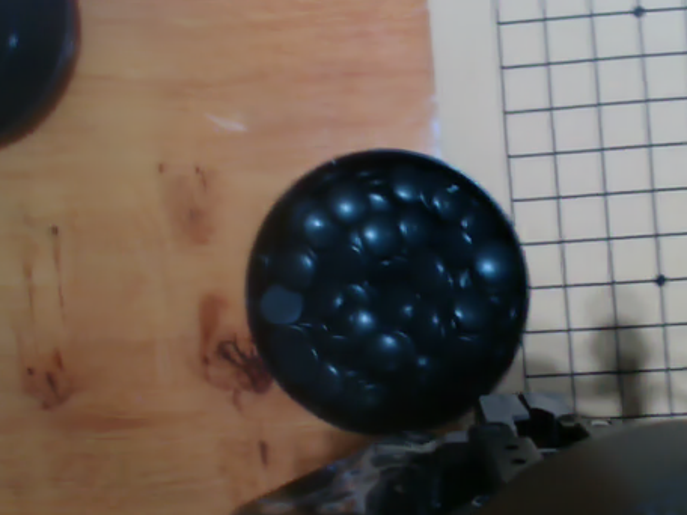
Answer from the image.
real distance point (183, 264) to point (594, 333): 217 millimeters
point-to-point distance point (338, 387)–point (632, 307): 154 millimeters
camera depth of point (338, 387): 316 millimeters
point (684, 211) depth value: 333 millimeters
